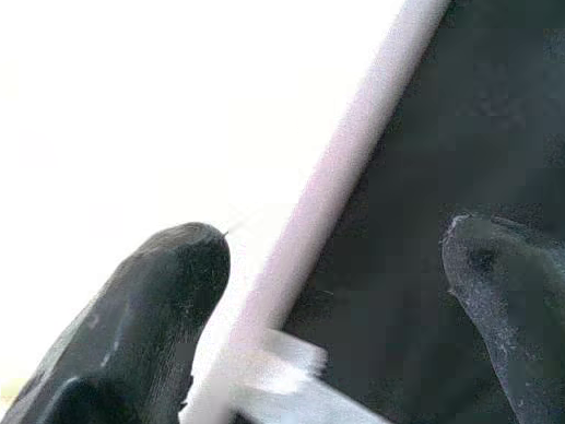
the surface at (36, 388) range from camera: 59 mm
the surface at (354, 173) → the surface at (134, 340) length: 159 mm
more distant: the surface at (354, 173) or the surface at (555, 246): the surface at (354, 173)
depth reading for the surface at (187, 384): 78 mm
